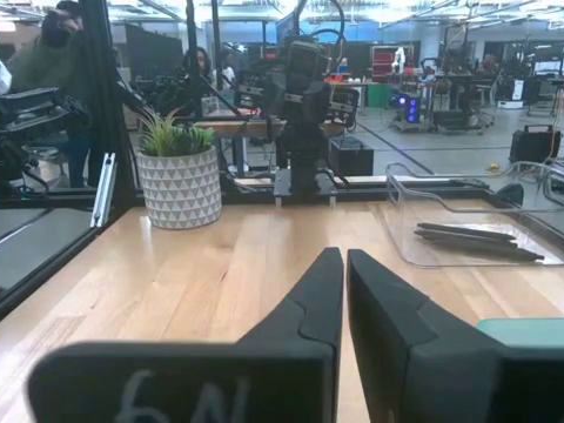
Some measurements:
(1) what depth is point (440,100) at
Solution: 4882 millimeters
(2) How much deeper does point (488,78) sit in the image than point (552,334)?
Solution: 4404 millimeters
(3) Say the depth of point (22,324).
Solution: 414 millimeters
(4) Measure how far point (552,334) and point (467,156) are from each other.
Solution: 4150 millimeters
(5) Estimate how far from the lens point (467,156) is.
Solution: 3963 millimeters
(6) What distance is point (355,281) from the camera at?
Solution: 86 millimeters
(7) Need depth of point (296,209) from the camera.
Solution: 733 millimeters
